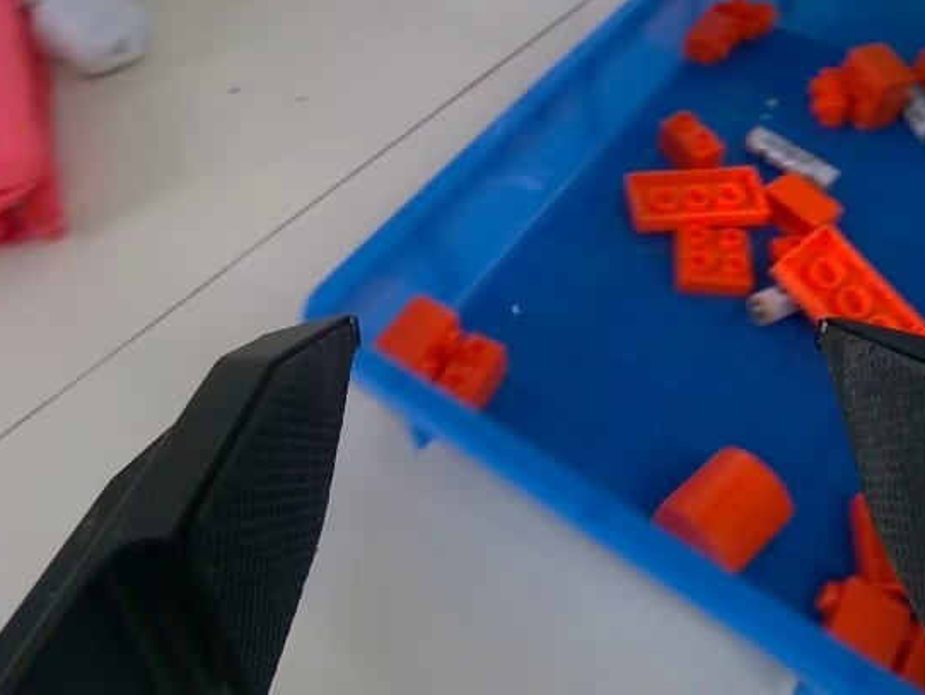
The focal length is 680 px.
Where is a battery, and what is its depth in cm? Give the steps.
Location: (794, 154)
Edge pixels: (747, 133), (833, 183)
Apparent size = √((833 - 747)² + (183 - 133)²) = 99 px
Actual size ≈ 4.8 cm
Distance from the camera = focal length · actual size / apparent size = 680 · 4.8 / 99 = 33.0 cm
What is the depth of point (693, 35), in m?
0.378
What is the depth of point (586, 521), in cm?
18.9
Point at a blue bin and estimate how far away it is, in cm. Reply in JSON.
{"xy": [494, 243], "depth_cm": 29.1}
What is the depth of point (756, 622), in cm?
17.0
